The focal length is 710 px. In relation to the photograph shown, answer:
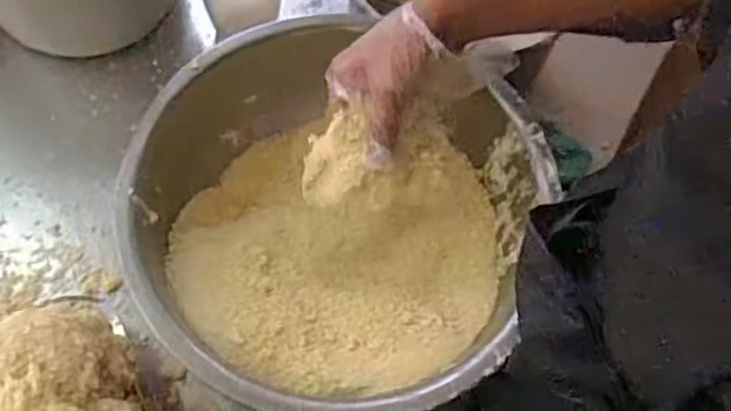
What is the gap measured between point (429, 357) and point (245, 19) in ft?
1.315

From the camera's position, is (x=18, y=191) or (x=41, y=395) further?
(x=18, y=191)

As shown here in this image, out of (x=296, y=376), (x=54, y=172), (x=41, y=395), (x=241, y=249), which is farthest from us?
(x=54, y=172)

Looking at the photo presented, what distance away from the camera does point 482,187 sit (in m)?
0.657

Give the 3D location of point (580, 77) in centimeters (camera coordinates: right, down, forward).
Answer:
(22.4, -13.4, 75.2)

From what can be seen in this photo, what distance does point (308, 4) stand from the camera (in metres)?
0.790

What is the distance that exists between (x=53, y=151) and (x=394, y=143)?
36.5 cm

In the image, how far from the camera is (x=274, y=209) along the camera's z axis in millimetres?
672

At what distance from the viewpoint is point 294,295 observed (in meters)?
0.586

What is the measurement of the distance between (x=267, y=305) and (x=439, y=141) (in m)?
0.192

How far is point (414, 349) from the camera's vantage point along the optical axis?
55.4cm

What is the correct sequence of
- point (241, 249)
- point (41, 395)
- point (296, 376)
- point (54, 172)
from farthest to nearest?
point (54, 172), point (241, 249), point (296, 376), point (41, 395)

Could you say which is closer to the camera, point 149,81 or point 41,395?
point 41,395

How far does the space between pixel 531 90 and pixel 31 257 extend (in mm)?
526

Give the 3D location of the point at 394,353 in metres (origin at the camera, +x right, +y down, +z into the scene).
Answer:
(0.022, 0.115, 0.551)

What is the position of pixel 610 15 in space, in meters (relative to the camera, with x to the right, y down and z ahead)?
(0.182, -0.142, 0.537)

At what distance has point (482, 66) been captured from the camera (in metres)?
0.554

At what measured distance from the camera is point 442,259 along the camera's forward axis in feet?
2.042

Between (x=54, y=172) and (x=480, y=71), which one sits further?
(x=54, y=172)

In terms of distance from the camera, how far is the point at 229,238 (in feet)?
2.054

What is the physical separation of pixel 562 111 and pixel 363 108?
29.8 centimetres

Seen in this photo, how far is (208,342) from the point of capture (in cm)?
53.3

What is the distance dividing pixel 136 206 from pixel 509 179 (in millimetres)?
310
